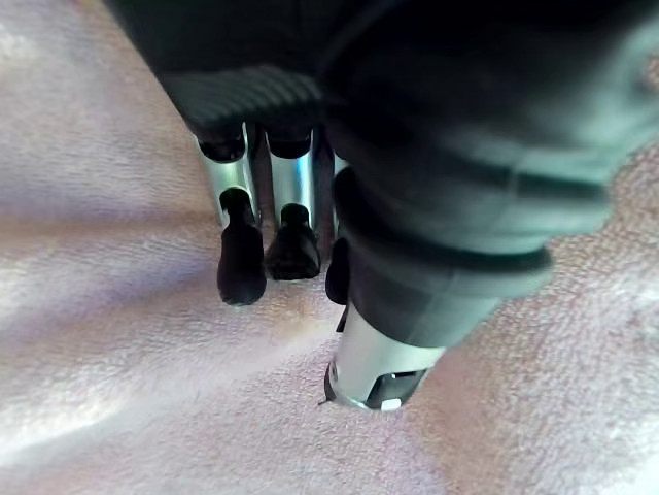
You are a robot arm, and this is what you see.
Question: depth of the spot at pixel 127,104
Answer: 10.3 centimetres

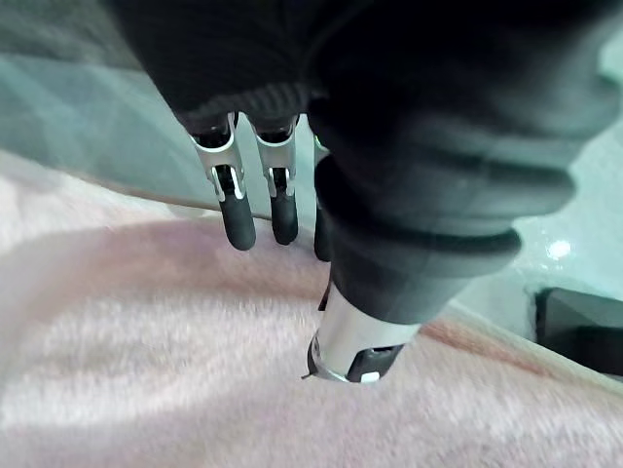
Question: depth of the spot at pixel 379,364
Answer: 9.9 centimetres

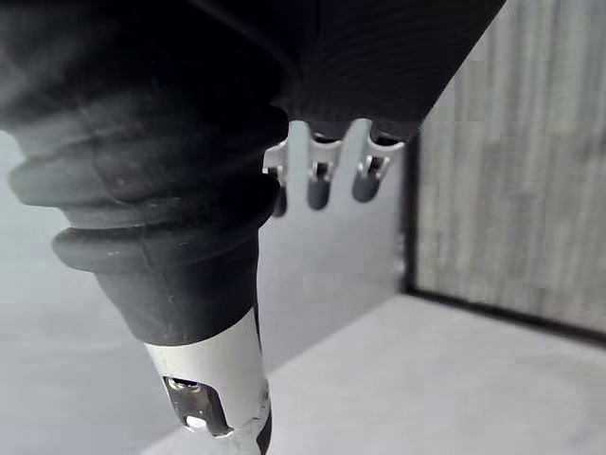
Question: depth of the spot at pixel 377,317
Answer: 68.0 centimetres

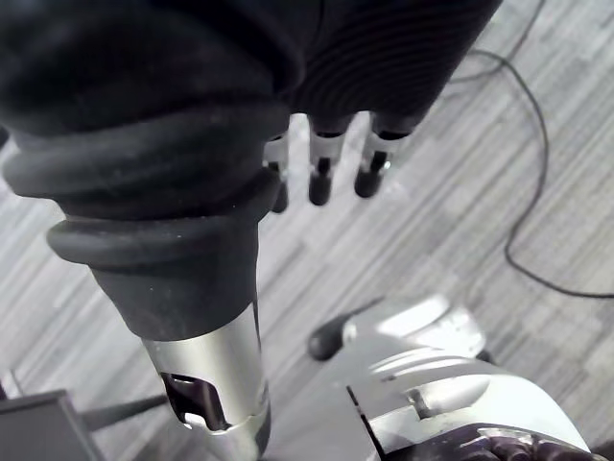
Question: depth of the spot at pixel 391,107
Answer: 8.2 centimetres

